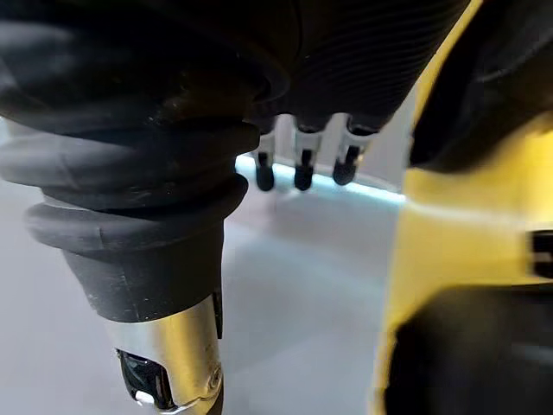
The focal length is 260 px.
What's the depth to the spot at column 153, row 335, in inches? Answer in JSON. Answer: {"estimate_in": 2.6}
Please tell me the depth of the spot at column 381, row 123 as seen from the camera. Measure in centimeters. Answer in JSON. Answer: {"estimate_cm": 9.5}
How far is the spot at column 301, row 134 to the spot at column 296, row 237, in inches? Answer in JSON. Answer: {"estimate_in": 20.9}
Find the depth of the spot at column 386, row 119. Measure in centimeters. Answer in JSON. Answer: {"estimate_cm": 9.2}
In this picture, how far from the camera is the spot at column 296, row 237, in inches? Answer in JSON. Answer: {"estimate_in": 25.5}
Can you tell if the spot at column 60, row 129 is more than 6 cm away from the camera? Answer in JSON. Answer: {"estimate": false}
